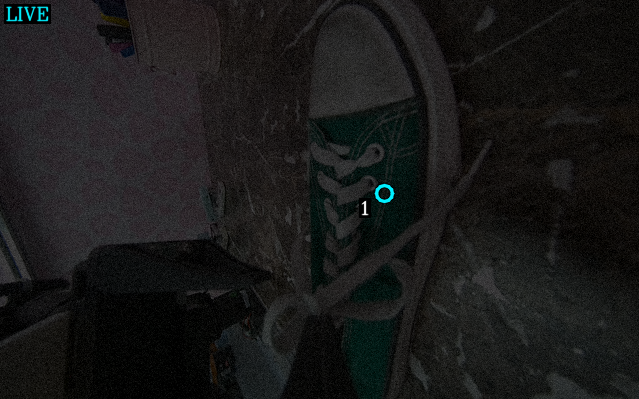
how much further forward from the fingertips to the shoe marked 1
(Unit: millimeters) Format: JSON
{"result_mm": 48}
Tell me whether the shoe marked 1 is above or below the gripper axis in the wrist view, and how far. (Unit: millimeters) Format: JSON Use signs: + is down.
{"down_mm": -36}
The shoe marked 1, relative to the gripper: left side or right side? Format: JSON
{"result": "right"}
